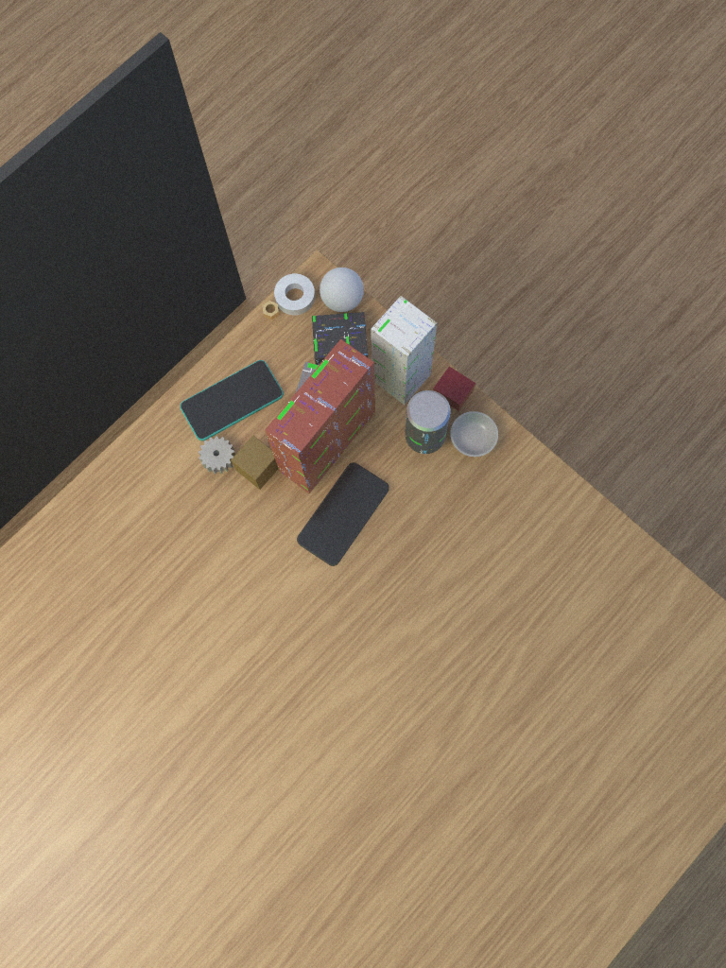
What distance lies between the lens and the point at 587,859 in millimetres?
1404

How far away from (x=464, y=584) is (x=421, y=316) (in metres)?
0.420

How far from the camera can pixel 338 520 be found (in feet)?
5.041

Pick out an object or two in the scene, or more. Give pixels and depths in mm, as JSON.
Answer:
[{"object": "can", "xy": [426, 422], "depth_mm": 1458}]

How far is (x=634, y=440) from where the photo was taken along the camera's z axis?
2.231 m

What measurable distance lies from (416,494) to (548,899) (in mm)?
627

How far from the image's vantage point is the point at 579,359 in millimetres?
2286

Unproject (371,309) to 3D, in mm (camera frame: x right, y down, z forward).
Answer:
(15, -295, 1642)

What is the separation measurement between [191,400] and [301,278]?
10.94 inches

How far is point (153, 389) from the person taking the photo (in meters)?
2.285

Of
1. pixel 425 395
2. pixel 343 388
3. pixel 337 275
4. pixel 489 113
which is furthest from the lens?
pixel 489 113

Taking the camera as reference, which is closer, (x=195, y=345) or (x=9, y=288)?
(x=9, y=288)

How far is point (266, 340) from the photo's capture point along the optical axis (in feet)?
5.348

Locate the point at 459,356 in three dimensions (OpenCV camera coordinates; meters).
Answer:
(0.229, -0.300, 2.293)

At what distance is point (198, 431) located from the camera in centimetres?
158.1

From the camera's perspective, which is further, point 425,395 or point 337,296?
point 337,296

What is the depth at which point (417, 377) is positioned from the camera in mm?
1541

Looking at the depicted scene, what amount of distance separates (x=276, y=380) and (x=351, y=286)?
19.6 cm
